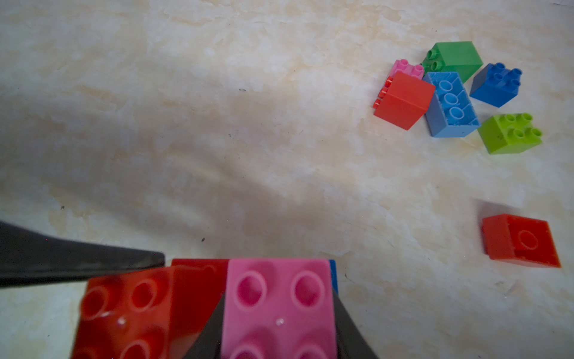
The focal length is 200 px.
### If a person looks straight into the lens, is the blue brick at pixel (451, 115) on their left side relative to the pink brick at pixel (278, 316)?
yes

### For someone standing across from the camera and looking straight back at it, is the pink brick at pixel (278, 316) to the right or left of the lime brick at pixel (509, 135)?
right

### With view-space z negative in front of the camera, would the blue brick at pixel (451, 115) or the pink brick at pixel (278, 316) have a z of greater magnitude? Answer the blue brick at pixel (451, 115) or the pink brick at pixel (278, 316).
the blue brick

